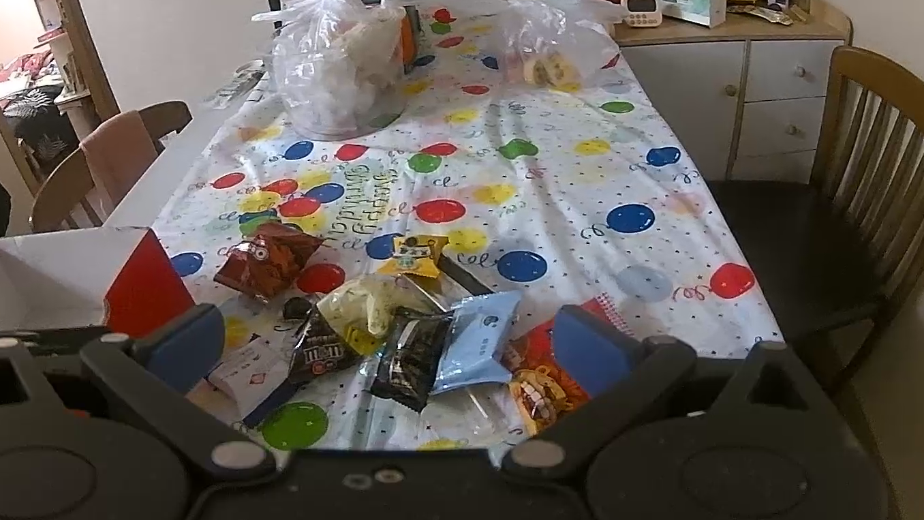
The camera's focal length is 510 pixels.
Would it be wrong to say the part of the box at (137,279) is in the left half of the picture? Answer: No.
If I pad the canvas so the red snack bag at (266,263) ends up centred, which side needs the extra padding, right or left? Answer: Left.
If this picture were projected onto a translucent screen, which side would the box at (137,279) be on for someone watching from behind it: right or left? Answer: Right.
